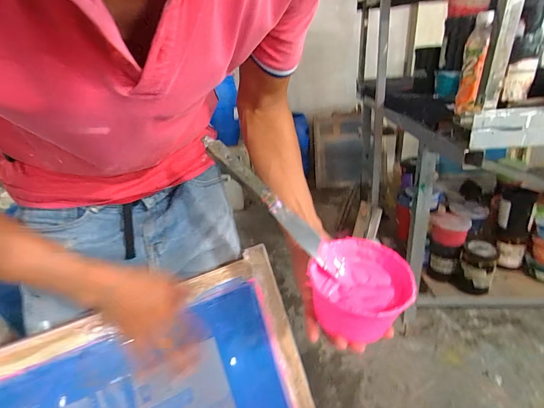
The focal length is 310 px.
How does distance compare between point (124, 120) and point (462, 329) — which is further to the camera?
point (462, 329)

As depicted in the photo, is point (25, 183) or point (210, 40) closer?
point (210, 40)

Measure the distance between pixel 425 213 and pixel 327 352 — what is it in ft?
1.856

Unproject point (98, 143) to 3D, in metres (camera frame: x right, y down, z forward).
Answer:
(-0.159, -0.055, 0.280)

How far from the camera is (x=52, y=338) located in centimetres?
41.5

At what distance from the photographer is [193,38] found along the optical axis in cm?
22.8

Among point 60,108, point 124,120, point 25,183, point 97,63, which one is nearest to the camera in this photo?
point 97,63

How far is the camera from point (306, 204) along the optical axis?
0.451 m

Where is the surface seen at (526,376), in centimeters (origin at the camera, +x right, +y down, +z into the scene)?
(76.4, 51.9, 92.0)

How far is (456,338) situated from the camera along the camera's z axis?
1059mm

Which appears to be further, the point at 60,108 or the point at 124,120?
the point at 124,120

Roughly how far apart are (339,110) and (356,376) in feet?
5.273

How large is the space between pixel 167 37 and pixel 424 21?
186.4cm

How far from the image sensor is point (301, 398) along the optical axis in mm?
539

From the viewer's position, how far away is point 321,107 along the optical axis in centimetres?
208.3

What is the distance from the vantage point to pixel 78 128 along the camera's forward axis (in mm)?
254

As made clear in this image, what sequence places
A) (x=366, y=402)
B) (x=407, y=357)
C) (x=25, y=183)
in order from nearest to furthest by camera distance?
(x=25, y=183) < (x=366, y=402) < (x=407, y=357)

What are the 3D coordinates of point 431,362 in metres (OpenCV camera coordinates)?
(0.527, 0.523, 1.014)

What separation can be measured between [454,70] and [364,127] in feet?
2.009

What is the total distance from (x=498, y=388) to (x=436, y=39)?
5.301ft

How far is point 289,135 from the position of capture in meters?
0.462

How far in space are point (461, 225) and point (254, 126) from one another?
929 millimetres

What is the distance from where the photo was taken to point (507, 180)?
130.5 cm
